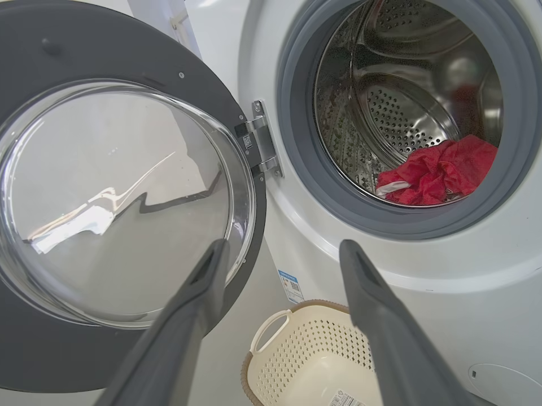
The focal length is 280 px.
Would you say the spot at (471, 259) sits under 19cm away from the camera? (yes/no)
no

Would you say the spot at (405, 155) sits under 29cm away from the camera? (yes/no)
no

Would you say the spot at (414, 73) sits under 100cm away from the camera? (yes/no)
yes

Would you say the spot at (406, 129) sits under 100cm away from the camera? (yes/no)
yes

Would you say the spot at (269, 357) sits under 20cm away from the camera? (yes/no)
no

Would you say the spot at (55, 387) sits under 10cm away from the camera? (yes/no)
no

